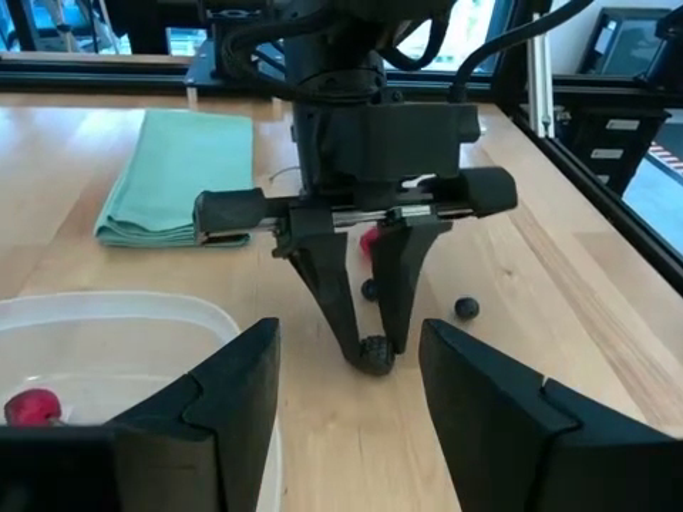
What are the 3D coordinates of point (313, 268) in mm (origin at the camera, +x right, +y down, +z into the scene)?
(-15, 6, 243)

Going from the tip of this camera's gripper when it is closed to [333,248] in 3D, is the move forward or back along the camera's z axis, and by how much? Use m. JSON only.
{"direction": "forward", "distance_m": 0.133}

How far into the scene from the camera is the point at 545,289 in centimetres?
34.1

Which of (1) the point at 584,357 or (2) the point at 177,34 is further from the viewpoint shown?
(2) the point at 177,34

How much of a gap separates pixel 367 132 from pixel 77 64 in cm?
56.0

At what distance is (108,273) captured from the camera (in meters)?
0.31

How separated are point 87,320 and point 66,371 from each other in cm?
3.7

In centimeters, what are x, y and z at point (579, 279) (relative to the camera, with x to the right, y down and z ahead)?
(17.6, 1.8, 35.3)

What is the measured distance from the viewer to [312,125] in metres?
0.24

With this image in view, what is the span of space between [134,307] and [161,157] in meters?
0.23

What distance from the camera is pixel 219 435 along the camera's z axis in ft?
0.20

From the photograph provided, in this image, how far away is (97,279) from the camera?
306mm

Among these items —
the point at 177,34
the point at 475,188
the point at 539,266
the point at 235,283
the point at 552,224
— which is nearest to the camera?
the point at 475,188

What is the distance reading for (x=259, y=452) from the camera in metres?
0.08

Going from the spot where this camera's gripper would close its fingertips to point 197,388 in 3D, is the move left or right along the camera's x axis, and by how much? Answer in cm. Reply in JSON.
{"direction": "left", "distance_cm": 2.5}

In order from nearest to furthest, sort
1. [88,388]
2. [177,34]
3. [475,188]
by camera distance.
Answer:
[88,388], [475,188], [177,34]

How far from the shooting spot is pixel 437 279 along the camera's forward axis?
33.8cm

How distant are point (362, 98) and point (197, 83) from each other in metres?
0.39

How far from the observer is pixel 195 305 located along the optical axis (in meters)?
0.23

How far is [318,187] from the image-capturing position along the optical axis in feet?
0.83

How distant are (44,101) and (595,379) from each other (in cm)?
62.2

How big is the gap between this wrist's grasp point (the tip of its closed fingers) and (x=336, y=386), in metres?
0.16

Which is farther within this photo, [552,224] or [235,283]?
[552,224]

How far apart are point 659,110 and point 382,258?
609 mm

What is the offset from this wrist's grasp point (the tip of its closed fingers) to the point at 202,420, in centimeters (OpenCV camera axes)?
(-2.1, 0.2, -4.9)

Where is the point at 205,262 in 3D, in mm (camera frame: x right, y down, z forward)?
(-100, 5, 332)
